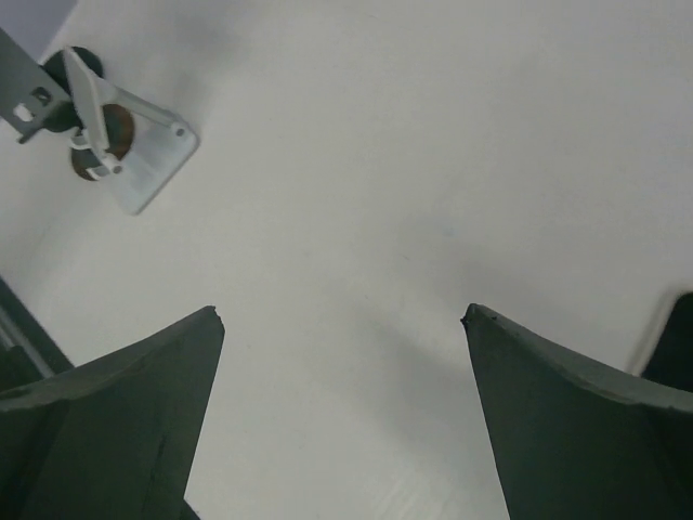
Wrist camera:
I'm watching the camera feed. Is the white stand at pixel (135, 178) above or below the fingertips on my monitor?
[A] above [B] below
A
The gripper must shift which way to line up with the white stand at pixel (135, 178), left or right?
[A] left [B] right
A
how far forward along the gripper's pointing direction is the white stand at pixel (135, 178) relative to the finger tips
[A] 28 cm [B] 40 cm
A
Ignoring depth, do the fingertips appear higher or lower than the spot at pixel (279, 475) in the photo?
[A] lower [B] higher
B
